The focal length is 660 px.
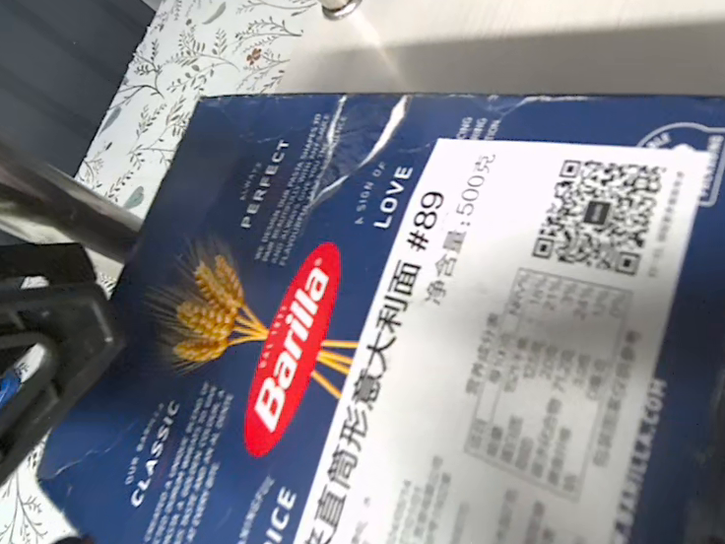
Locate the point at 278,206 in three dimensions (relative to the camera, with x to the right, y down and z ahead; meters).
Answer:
(-0.025, -0.019, 0.195)

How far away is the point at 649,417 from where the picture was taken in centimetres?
11.1

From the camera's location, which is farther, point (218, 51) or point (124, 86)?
point (124, 86)

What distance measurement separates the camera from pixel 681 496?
106 mm

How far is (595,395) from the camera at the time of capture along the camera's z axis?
0.385 feet

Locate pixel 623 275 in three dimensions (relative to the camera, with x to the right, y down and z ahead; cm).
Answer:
(4.8, 0.0, 12.1)

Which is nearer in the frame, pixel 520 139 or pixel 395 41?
pixel 520 139

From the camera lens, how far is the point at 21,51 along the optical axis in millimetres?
608

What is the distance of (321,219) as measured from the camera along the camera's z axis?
180 mm

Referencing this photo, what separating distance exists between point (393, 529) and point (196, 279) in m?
0.105

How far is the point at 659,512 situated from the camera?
10.7cm

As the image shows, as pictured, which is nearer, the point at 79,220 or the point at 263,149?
the point at 263,149

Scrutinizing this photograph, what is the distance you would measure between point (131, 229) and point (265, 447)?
0.468ft

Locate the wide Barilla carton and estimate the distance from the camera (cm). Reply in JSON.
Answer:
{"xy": [449, 387], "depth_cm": 13.7}

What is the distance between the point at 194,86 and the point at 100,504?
397 millimetres

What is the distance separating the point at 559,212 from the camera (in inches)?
5.24

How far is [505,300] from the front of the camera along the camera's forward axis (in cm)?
13.5

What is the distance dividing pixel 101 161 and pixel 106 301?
476 millimetres
